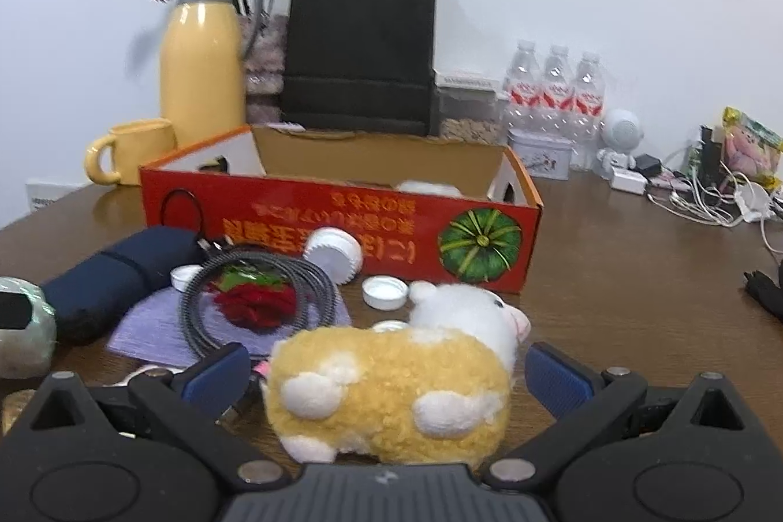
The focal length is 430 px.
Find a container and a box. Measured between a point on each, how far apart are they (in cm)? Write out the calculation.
Container: pixel (468, 105), depth ≈ 65.6 cm
Box: pixel (289, 184), depth ≈ 30.2 cm
Offset across the image ≈ 26.4 cm
Depth offset = 65.6 − 30.2 = 35.4 cm
Distance = √(offset across the image² + depth offset²) = √(26.4² + 35.4²) = 44.2 cm
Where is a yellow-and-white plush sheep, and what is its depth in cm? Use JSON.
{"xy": [423, 392], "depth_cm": 13.2}
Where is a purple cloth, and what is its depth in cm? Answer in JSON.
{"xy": [147, 335], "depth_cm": 20.9}
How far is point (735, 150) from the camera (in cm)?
65.5
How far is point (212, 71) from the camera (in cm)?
55.2
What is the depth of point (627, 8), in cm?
64.0
